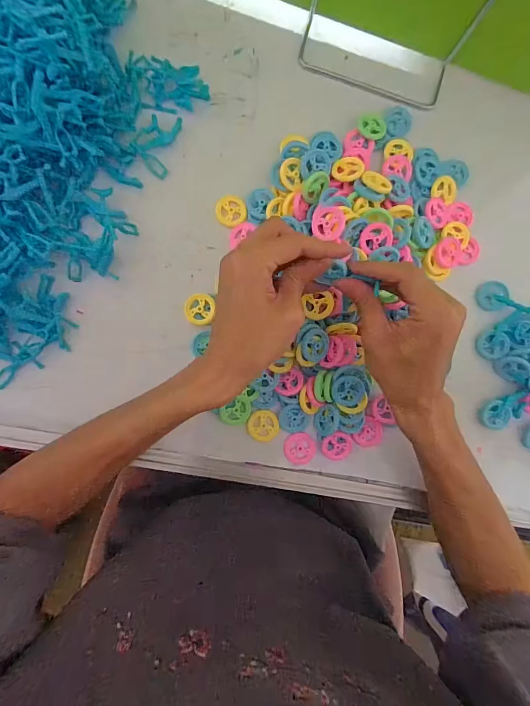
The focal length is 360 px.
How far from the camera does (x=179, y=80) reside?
335 mm

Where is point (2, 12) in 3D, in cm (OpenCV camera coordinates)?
(-20.1, -26.1, 27.3)

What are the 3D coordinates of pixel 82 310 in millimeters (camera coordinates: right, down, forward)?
(-168, -39, 327)

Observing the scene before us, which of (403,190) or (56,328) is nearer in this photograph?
(56,328)

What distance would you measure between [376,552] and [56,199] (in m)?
0.507

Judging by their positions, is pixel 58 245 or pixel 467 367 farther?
pixel 467 367

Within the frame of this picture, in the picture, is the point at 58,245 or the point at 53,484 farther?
the point at 58,245

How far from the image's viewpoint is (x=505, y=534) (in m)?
0.308

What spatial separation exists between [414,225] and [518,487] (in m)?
0.287

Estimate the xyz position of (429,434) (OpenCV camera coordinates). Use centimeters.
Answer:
(12.8, 6.4, 27.8)

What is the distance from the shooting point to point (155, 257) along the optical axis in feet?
1.107

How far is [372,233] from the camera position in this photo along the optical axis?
1.050 ft

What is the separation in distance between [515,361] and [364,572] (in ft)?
0.897

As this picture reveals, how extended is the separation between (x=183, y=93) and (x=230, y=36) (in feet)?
0.267

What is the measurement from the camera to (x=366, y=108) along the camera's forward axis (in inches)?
14.13

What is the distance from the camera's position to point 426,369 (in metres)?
0.256

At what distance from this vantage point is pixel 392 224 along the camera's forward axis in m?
0.318

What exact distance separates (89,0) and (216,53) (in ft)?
0.367

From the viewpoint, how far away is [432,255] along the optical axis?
1.144 feet

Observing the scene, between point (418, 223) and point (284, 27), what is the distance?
0.239m

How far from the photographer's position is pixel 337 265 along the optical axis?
265 mm
